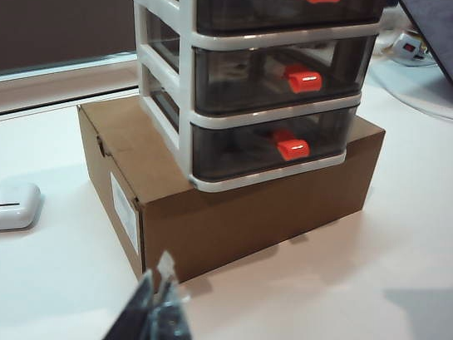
From the fingertips, the distance to the brown cardboard box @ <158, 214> comes to 16.1 cm.
In this image, the drawer @ <235, 152> sits on the gripper's right.
Lining my fingers up with the small glossy white oval case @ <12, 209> takes a sideways move of 15.4 cm to the left.
For the fingertips to be even with the drawer @ <235, 152>, the arm must advance 15.8 cm.
